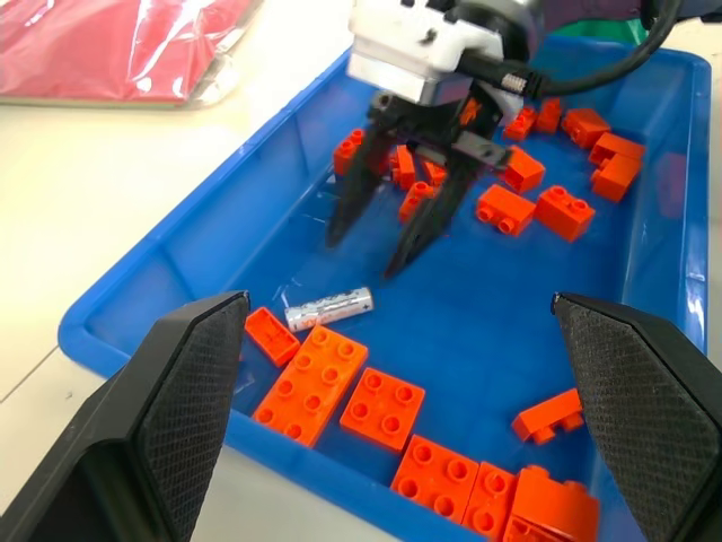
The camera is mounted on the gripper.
- Need depth of pixel column 701, row 368 from the camera.
- Approximately 6.5cm
- Need depth of the orange bricks at column 311, row 386 from the camera.
- Approximately 20.5cm
- Need depth of the battery at column 328, row 306 from the camera.
- Approximately 23.4cm
- Need depth of pixel column 618, row 171 from the camera.
- Approximately 28.6cm
- Need depth of pixel column 200, row 370 from the camera.
- Approximately 7.4cm
